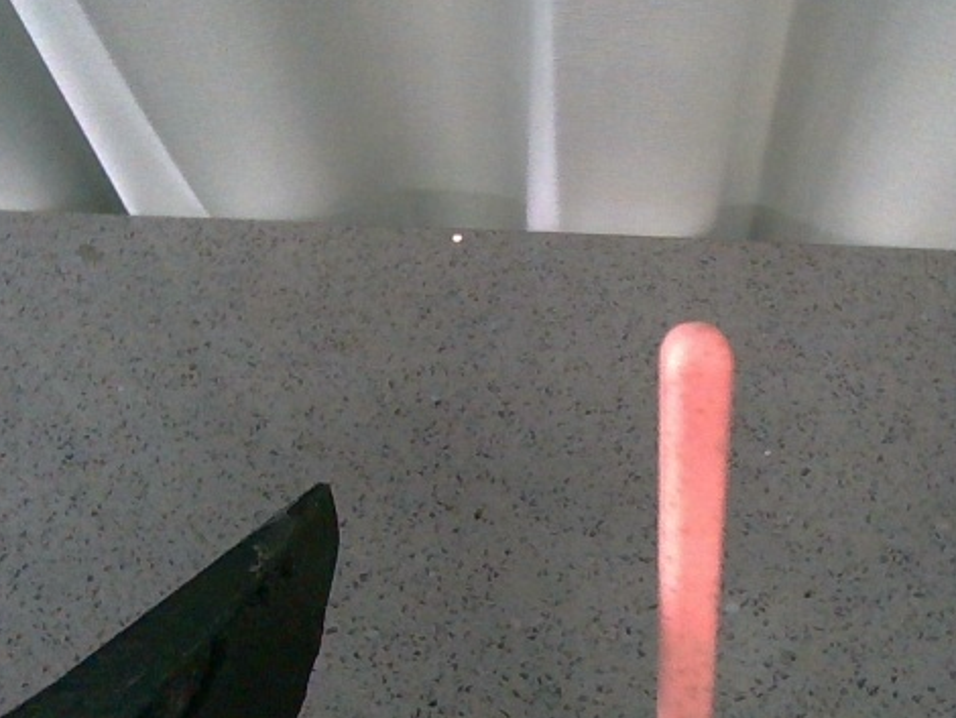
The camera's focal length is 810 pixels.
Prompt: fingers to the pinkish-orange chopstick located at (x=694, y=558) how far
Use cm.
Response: 1.1

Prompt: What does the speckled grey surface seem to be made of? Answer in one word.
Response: Stone

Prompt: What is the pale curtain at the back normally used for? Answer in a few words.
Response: Blocking light and giving privacy

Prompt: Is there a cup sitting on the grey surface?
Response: No, there is no cup in view.

